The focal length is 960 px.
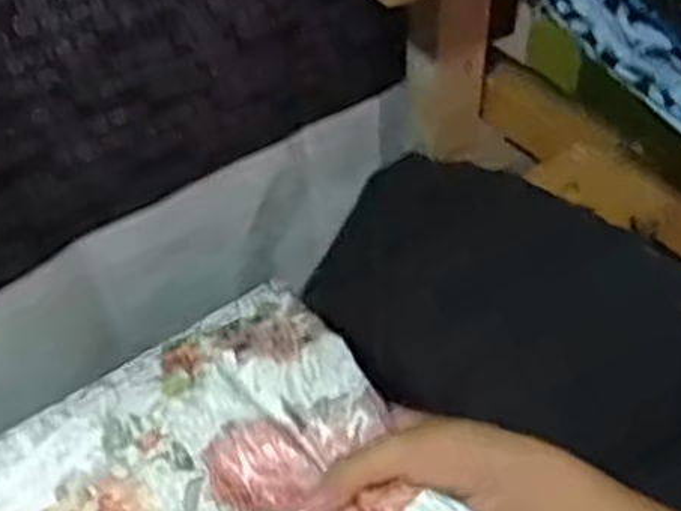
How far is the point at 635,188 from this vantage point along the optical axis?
0.73m

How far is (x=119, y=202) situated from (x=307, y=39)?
0.639 ft

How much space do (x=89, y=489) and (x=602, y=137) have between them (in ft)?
1.57

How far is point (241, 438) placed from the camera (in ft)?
1.57

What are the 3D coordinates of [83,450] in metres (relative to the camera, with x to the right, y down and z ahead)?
(-0.129, 0.098, 0.498)

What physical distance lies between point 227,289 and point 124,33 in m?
0.29

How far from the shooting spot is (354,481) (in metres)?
0.47

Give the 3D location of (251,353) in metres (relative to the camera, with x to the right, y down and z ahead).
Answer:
(-0.046, 0.051, 0.508)

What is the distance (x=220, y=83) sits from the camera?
2.436ft

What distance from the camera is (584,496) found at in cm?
44.3

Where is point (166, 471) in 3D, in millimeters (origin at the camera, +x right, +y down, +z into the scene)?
(-84, 105, 474)

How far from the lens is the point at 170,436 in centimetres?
48.1

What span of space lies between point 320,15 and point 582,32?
1.083ft

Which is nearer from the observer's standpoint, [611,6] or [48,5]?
[611,6]

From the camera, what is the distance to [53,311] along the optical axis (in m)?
0.76

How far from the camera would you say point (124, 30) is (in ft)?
2.17

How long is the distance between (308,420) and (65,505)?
0.414ft

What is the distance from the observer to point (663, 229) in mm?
722
